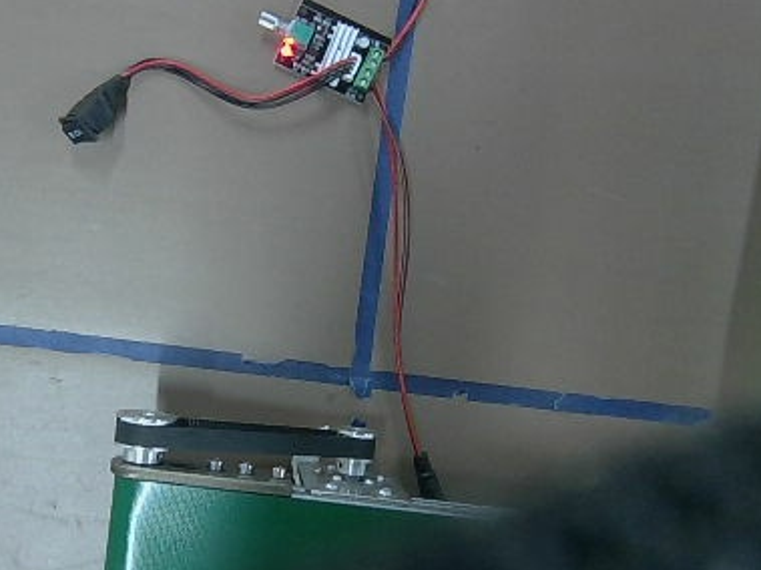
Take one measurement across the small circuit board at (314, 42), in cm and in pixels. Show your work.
Physical span: about 5.4 cm
Edges: (280, 26), (378, 72)
Span in the image = sqrt((378 - 280)^2 + (72 - 26)^2) = 108 px
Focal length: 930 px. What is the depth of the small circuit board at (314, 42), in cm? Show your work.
Depth = focal length * physical span / span in the image = 930 * 5.4 / 108 = 46.5 cm
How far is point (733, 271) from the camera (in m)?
0.480
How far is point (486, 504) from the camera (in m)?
0.483
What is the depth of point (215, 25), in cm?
46.8
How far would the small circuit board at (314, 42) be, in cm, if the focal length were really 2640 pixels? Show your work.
Depth = focal length * physical span / span in the image = 2640 * 5.4 / 108 = 132.0 cm
